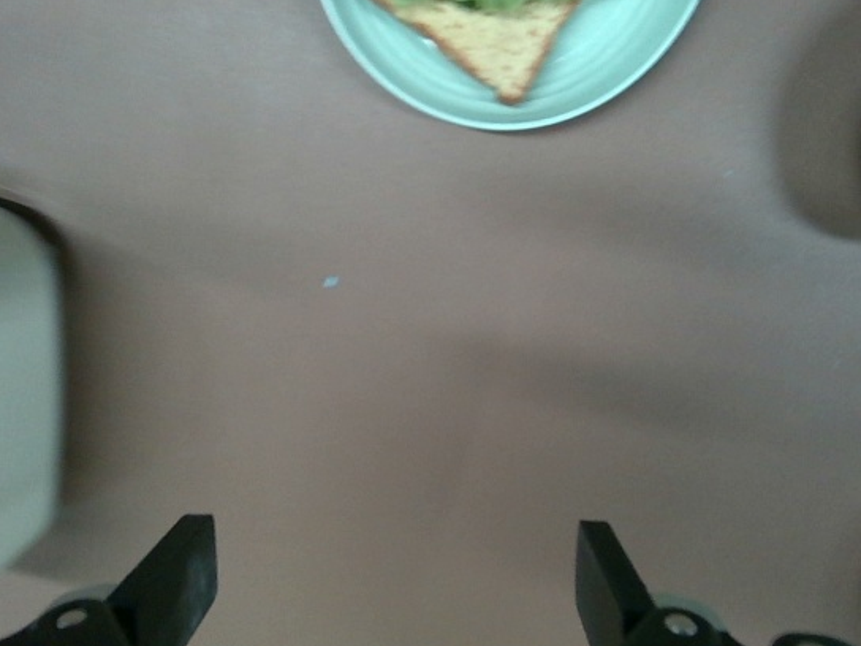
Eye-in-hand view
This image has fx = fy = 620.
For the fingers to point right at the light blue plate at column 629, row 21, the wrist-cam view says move up.
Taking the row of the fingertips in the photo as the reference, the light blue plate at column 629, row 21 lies above it.
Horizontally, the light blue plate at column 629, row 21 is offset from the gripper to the right.
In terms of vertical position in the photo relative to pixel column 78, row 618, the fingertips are further up.
